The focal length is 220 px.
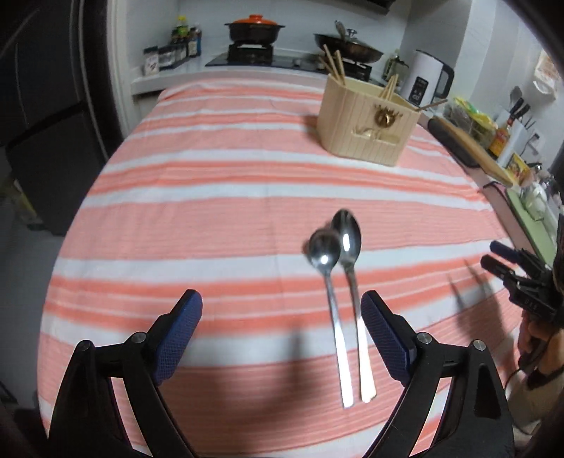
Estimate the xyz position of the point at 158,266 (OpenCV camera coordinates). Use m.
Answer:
(-0.123, 0.034, 0.195)

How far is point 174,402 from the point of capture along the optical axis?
12.1 cm

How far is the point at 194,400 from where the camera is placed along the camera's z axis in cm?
12.7

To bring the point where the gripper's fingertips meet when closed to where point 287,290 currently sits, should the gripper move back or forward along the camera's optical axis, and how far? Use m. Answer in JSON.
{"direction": "forward", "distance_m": 0.069}

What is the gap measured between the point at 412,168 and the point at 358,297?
0.336m

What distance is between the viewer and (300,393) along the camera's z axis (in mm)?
142

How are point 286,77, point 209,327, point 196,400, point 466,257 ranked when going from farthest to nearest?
1. point 286,77
2. point 466,257
3. point 209,327
4. point 196,400

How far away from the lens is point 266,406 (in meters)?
0.133

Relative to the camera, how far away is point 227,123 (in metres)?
0.383

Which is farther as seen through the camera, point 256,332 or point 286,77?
point 286,77

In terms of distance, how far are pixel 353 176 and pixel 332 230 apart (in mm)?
147

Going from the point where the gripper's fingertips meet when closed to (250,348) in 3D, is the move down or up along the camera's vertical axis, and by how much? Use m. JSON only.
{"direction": "down", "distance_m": 0.062}

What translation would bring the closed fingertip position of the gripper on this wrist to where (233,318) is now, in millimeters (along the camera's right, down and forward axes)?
(-40, 40, 46)

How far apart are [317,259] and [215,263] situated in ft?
0.333

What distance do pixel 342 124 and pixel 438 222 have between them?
228 mm

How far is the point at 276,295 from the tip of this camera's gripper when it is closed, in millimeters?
69

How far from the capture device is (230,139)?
1.125ft

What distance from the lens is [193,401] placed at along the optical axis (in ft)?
0.412

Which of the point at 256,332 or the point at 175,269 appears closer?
the point at 256,332

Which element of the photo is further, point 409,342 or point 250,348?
point 250,348

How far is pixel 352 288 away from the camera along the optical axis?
0.683 feet

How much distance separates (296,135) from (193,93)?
0.366m

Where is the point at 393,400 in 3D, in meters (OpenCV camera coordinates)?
(0.107, 0.157, 0.137)

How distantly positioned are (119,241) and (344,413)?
289 mm

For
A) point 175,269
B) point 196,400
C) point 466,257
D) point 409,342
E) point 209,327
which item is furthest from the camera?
point 466,257

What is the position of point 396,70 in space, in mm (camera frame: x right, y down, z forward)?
(652, -914, 832)

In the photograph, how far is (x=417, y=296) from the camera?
0.686ft
